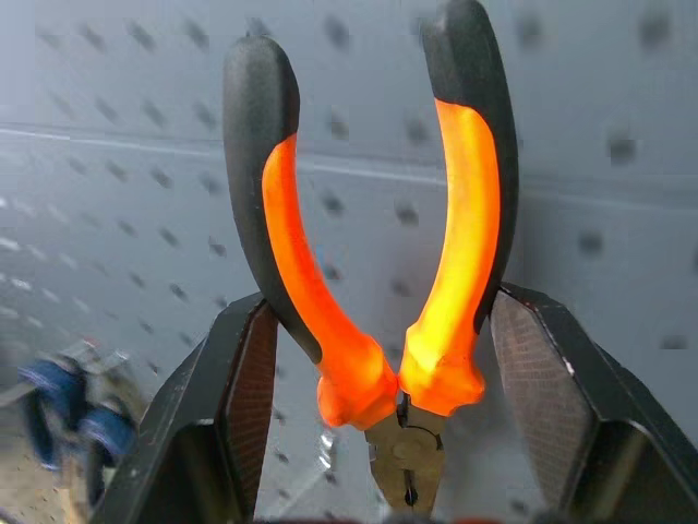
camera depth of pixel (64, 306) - 21cm
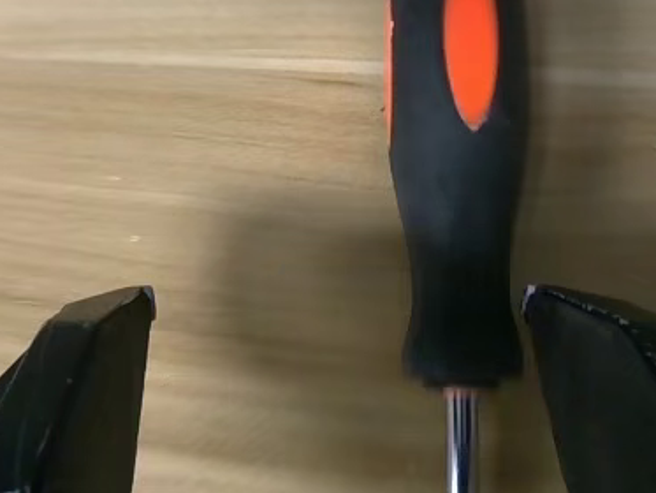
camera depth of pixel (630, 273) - 12cm
